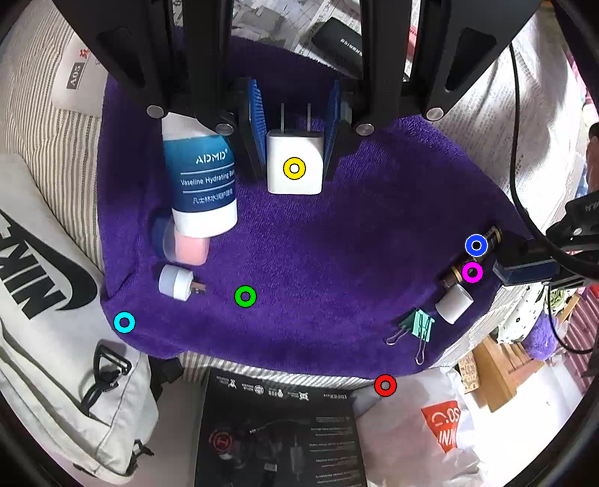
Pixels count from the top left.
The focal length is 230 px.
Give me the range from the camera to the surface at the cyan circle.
That's 137 millimetres.
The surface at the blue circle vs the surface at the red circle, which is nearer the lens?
the surface at the blue circle
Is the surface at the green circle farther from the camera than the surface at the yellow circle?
Yep.
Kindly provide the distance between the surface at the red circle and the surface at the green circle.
277 millimetres
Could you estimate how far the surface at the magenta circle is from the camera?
Roughly 182 millimetres.
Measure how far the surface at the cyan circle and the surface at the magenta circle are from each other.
Approximately 323 millimetres.
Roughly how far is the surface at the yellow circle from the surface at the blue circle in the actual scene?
Just about 178 millimetres.
